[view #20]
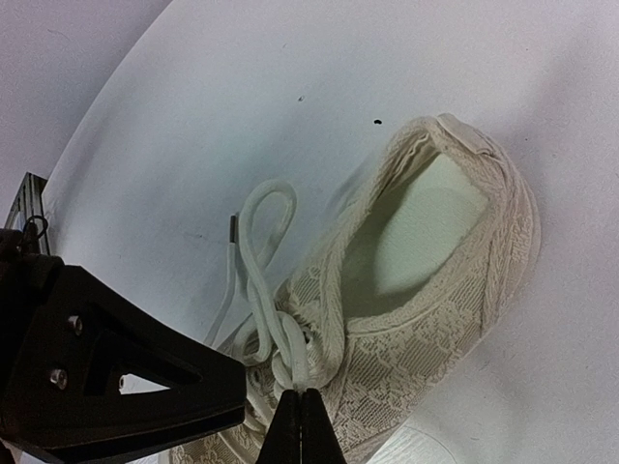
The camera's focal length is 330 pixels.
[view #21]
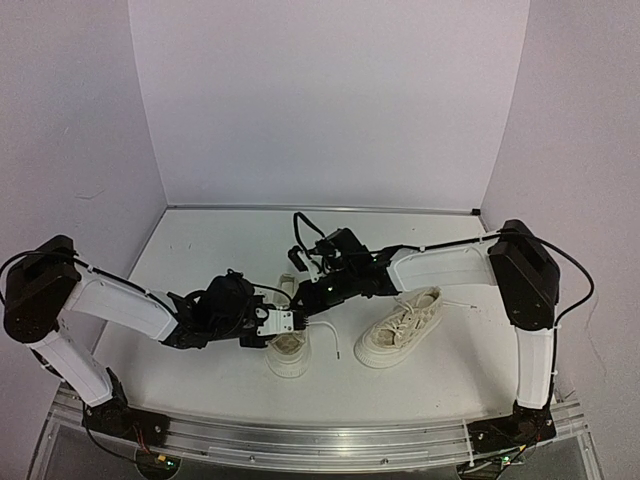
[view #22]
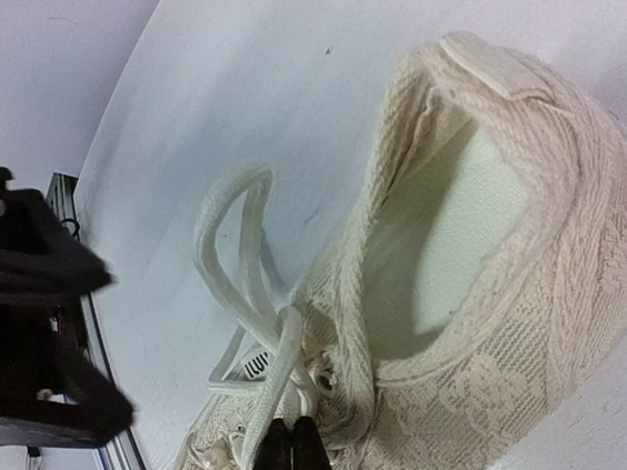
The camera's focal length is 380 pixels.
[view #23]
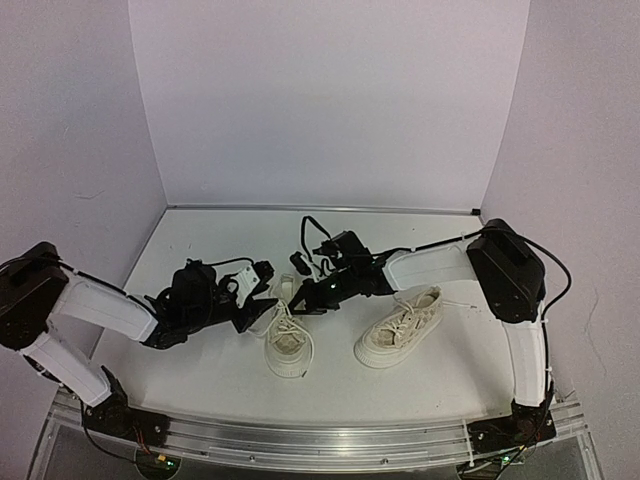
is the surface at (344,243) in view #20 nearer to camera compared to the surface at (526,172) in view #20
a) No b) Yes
b

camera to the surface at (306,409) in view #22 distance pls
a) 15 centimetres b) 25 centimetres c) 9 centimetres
c

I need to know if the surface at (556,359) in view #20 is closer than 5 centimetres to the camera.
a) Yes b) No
b

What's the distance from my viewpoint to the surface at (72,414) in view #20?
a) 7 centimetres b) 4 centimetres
a

